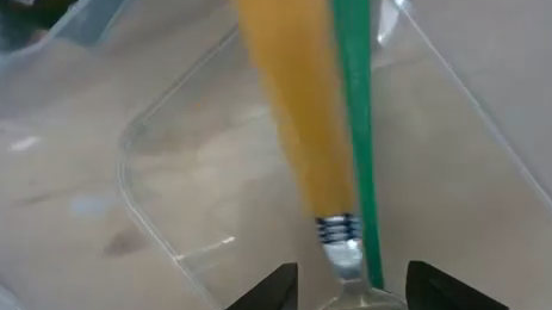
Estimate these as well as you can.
which direction should the gripper slide sideways so it gets closer to the yellow-handled spoon seen at [291, 111]?
=> Left
What should the robot do to move the yellow-handled spoon seen at [291, 111] to where the green-handled utensil seen at [353, 88] is? Give the distances along the camera's left/right, up/down and forward/back.
=> Right 0.020 m; up 0.009 m; forward 0.004 m
